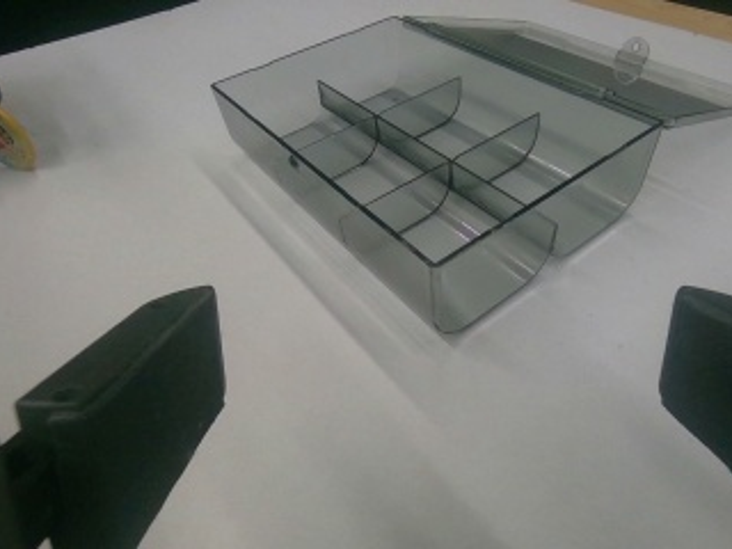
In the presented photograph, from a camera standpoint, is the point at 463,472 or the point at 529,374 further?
the point at 529,374

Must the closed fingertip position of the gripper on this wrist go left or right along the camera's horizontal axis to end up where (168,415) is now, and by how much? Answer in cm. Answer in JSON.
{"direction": "left", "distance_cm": 4.1}

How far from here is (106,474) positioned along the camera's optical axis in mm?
58

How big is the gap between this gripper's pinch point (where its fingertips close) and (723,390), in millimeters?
57

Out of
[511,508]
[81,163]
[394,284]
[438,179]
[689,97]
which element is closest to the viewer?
[511,508]

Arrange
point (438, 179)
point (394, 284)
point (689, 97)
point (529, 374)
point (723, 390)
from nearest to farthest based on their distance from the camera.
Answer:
point (723, 390) < point (529, 374) < point (394, 284) < point (438, 179) < point (689, 97)

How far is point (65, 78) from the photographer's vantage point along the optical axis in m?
0.409

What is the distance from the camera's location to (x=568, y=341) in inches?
7.12

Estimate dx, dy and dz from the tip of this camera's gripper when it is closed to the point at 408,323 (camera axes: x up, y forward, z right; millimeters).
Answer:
(-13, 84, 3)

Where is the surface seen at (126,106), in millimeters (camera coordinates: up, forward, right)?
(120, 362, -171)

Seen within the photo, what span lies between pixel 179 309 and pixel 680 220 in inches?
8.78

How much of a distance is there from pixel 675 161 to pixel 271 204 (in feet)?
0.688

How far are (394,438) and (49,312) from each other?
0.165 meters

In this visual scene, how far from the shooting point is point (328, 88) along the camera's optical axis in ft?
0.947

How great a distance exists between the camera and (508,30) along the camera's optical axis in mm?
379

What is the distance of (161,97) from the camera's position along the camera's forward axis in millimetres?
366

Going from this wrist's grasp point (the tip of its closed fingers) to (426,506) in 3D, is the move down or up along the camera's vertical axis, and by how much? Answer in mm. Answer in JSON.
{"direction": "down", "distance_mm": 63}

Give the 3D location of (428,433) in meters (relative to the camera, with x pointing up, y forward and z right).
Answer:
(-0.053, 0.164, 0.021)

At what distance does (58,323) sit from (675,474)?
0.788 ft

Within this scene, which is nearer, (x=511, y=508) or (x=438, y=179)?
(x=511, y=508)

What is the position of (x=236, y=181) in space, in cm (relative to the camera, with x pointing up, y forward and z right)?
(5.1, 27.9, -7.1)

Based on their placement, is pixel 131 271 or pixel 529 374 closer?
pixel 529 374

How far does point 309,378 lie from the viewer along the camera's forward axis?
18.4 centimetres

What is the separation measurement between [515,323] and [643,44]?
26.8cm

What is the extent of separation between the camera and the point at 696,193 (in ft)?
0.749

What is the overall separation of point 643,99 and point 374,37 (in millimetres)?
165

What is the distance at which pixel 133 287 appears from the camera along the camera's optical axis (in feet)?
0.753
